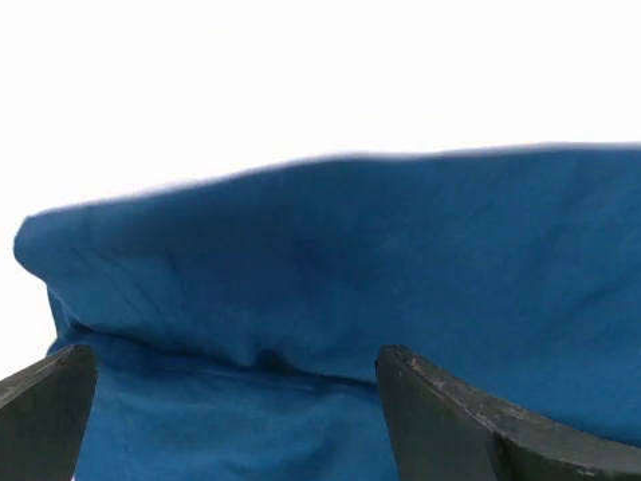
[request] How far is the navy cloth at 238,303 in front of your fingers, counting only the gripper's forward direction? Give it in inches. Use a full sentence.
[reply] Along where the gripper points, the separation between its tips and the navy cloth at 238,303 is 0.9 in.
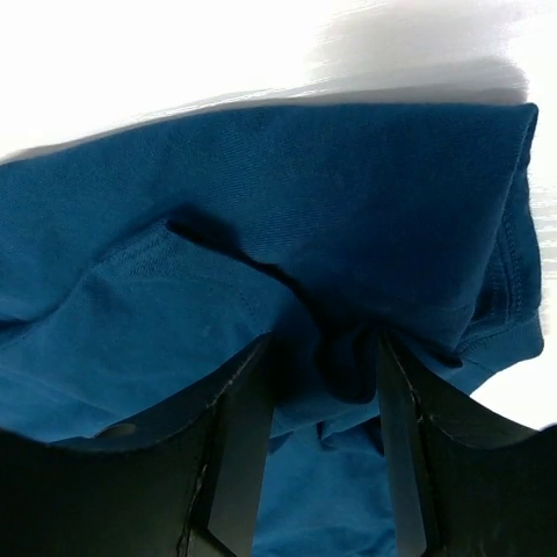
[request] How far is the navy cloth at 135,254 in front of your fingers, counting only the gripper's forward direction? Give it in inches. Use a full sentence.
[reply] Along where the gripper points, the separation between its tips and the navy cloth at 135,254 is 0.5 in.
